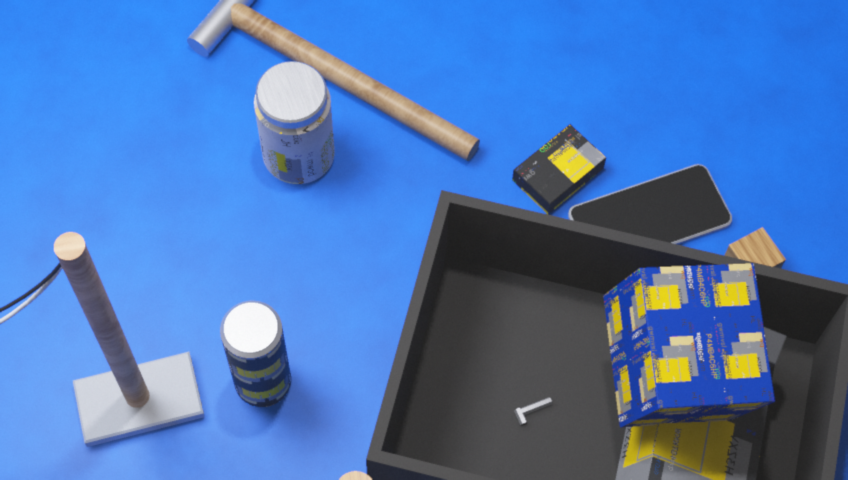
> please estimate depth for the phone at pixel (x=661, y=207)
Approximately 1.50 metres.
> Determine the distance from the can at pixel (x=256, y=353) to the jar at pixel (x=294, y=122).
Approximately 0.23 metres.
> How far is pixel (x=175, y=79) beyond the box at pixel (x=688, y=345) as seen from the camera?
Approximately 0.32 metres.
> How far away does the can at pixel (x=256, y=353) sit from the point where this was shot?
Approximately 1.30 metres.
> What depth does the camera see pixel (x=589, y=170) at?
Approximately 1.50 metres.
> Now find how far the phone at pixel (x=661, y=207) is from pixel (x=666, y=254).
Approximately 0.15 metres.
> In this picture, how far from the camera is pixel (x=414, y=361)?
Approximately 1.40 metres.
